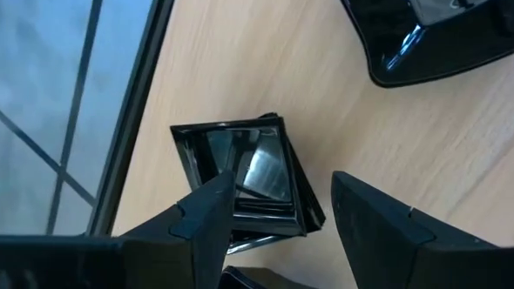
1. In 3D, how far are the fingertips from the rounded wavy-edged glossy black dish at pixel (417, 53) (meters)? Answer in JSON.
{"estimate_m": 0.076}
